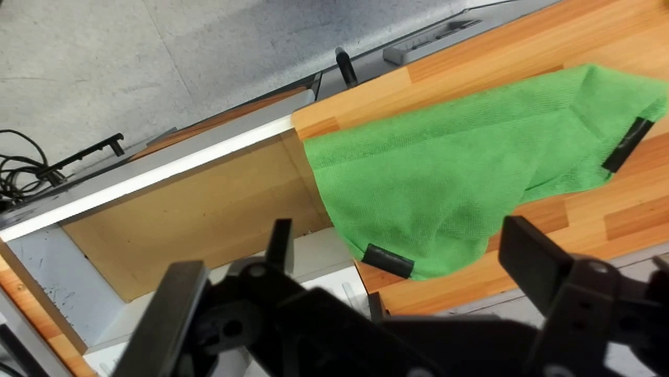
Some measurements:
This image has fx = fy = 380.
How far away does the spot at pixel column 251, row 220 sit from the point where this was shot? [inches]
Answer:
I'd say 18.8 inches.
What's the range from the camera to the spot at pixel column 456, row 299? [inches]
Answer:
Looks like 14.6 inches.
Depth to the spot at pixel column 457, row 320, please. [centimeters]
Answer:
About 9.6 centimeters.
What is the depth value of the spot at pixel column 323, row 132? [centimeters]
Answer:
About 32.6 centimeters.
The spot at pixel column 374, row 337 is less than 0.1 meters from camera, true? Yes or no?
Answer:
yes
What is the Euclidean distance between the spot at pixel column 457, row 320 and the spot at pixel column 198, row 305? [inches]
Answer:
Roughly 2.6 inches.
